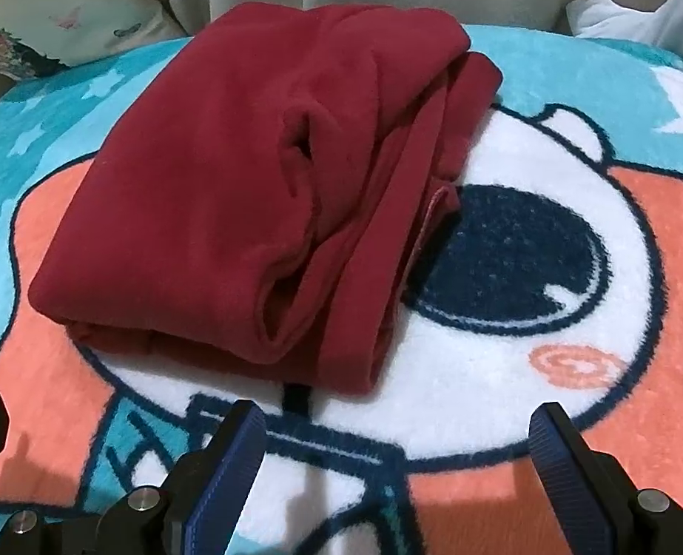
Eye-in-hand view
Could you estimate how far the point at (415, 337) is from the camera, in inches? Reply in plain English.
The range from the camera to the point at (415, 337) is 7.6 inches.
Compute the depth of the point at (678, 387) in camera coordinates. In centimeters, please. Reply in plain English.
The z-distance from the camera to the point at (678, 387) is 15.1 centimeters.
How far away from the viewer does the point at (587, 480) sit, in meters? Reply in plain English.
From the viewpoint of this photo, the point at (587, 480) is 0.074 meters away.
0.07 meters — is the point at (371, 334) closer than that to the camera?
no
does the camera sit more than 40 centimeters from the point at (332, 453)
no
